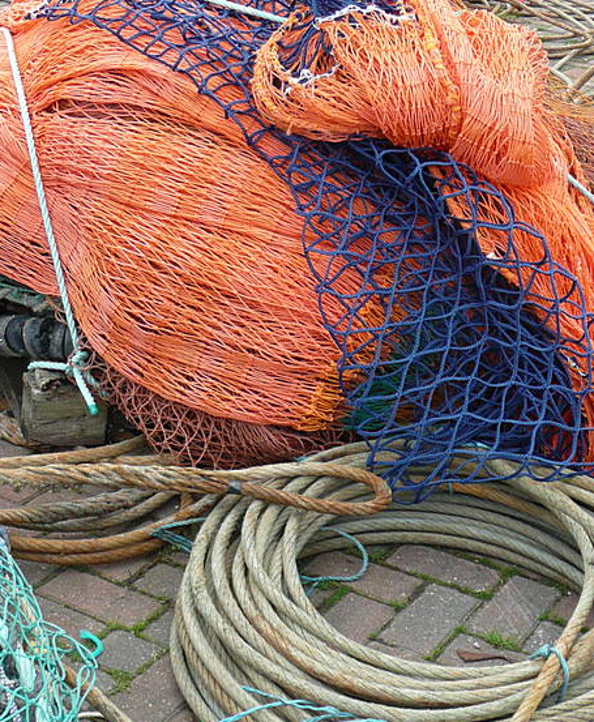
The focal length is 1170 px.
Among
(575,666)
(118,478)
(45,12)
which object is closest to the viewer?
(575,666)

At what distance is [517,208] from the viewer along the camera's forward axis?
335 cm

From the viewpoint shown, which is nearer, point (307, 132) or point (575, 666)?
point (575, 666)

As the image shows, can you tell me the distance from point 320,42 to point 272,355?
0.91m

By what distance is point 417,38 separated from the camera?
3.22 m

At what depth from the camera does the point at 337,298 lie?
3295 mm

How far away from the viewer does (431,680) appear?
274cm

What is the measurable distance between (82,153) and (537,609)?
1.86 meters

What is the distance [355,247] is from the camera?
334 centimetres

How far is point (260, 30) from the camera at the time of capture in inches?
146

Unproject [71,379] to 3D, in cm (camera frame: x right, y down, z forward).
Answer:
(-70, 6, 363)

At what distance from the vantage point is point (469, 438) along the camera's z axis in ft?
11.0

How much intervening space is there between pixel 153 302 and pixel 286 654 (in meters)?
1.10

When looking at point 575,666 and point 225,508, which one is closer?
point 575,666

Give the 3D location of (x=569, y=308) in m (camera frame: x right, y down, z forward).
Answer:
(0.78, -0.15, 3.32)

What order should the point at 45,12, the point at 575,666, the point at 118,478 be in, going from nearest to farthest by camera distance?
the point at 575,666 → the point at 118,478 → the point at 45,12

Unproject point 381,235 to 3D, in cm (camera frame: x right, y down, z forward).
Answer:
(24, -36, 336)

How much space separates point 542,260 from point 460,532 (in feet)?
2.66

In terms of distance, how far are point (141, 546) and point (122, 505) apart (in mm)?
162

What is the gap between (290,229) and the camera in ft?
11.0

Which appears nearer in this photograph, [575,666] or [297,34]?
[575,666]

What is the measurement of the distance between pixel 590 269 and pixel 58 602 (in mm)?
1794

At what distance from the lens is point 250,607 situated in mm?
2918
